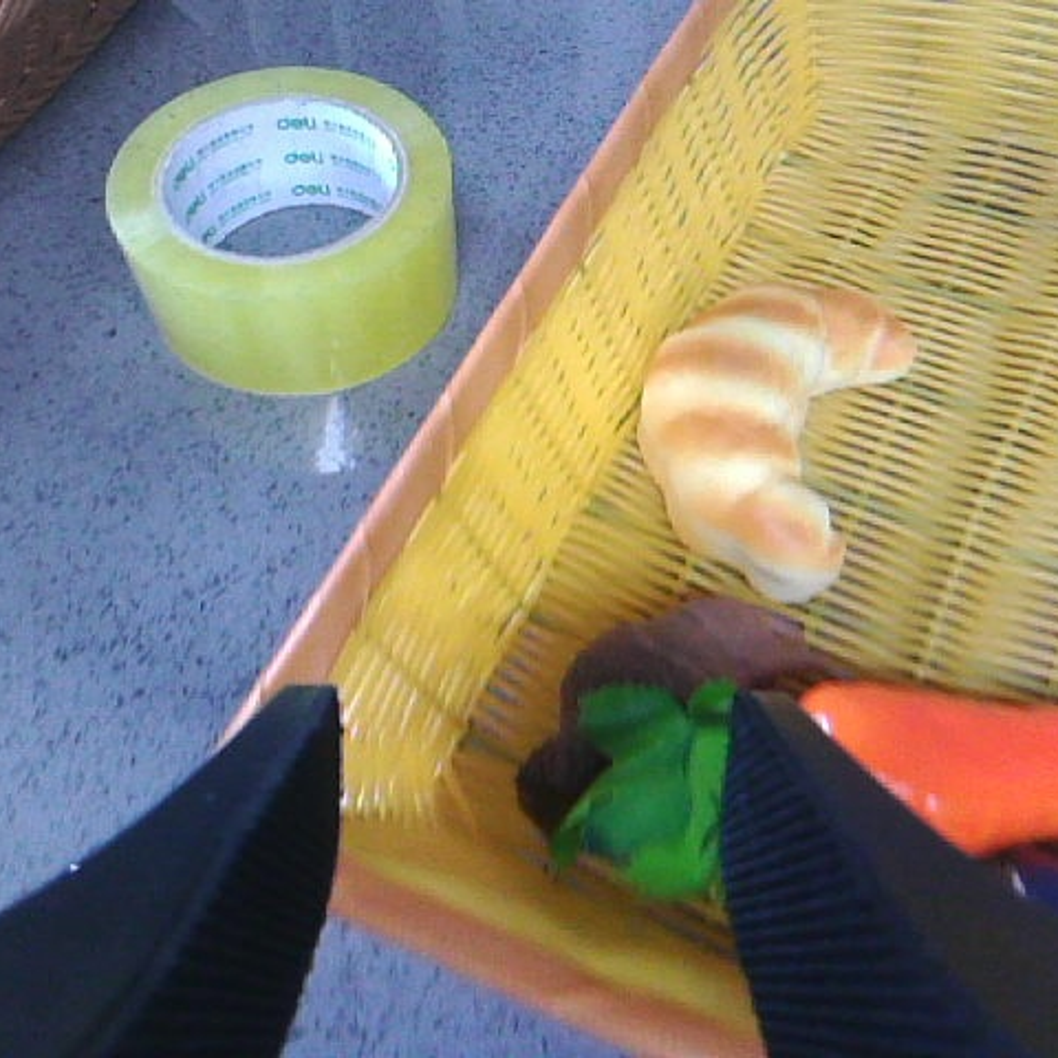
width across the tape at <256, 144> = 10.4 cm.
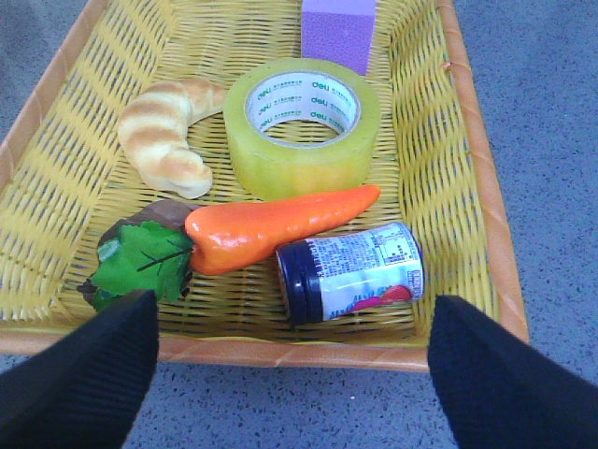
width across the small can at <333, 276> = 4.3 cm.
